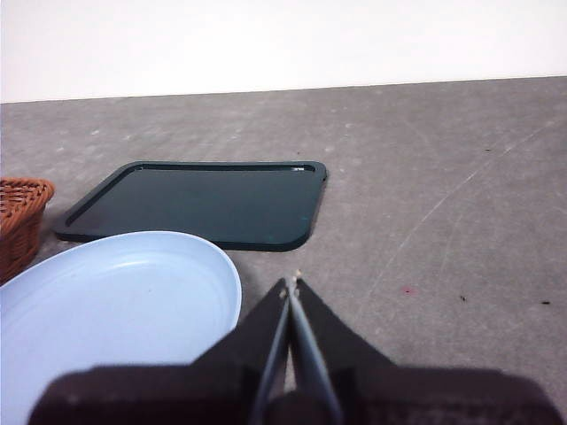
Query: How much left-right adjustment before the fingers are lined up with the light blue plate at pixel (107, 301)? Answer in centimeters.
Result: Roughly 14.8 centimeters to the left for the light blue plate at pixel (107, 301).
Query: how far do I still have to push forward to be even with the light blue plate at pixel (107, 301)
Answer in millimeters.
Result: That'd be 172 millimeters.
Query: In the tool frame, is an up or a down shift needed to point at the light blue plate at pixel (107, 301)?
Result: To aim directly at the light blue plate at pixel (107, 301), the end effector must shift, in its own frame, down.
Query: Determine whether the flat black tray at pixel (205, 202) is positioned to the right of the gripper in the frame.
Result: Nope.
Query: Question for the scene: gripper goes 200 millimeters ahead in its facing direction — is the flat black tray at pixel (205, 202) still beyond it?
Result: Yep.
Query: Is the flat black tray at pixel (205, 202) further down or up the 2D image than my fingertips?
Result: The flat black tray at pixel (205, 202) is further up in the 2D image.
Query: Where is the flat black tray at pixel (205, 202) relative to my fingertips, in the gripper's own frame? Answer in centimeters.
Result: The TCP reaches the flat black tray at pixel (205, 202) after a tool-frame translation of 9.2 centimeters to the left, 7.4 centimeters down and 29.8 centimeters forward.
